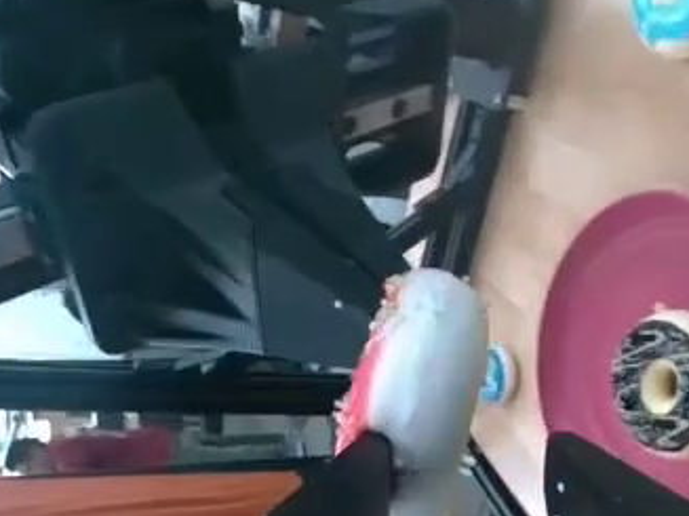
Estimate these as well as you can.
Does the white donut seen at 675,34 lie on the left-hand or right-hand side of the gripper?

right

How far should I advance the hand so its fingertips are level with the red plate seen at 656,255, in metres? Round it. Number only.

0.32

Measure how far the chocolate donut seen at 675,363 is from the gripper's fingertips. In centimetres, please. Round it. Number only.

30

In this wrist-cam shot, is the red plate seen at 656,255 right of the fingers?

yes

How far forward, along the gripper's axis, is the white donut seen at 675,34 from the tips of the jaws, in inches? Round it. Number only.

13

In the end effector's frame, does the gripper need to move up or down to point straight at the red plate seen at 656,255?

down

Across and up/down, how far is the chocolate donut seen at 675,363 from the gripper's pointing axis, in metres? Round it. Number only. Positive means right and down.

0.13, 0.08

